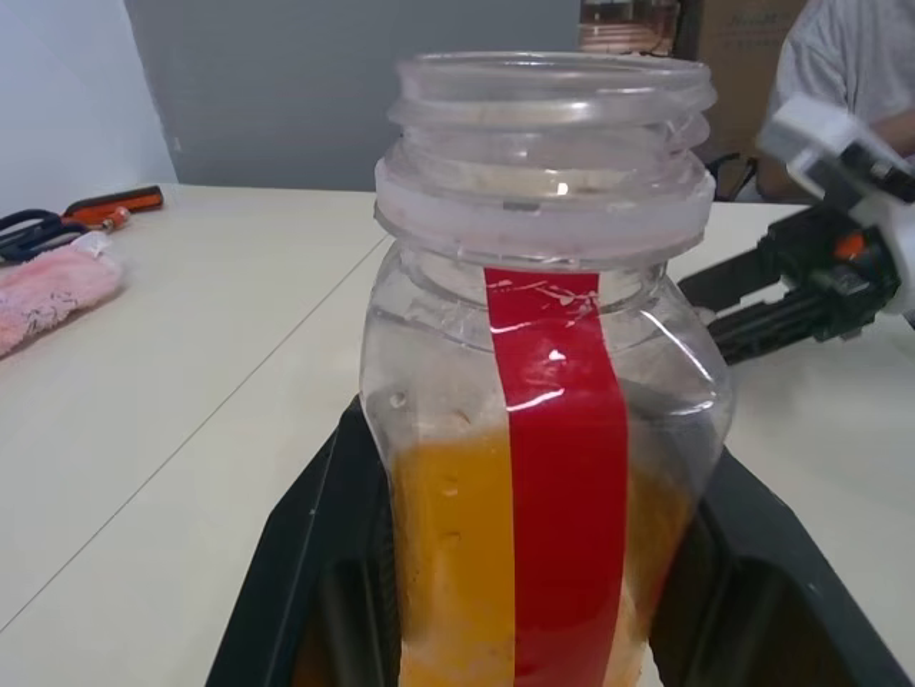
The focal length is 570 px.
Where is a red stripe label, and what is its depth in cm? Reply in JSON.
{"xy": [564, 400], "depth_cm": 5.7}
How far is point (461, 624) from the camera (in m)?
0.065
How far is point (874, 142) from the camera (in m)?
0.210
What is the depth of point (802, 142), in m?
0.221
